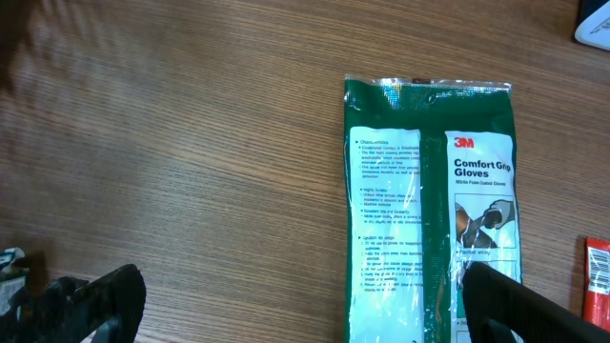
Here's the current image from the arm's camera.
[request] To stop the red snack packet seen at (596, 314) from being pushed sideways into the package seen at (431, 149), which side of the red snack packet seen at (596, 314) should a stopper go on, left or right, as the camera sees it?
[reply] Left.
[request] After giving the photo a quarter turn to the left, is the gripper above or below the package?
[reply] Below.
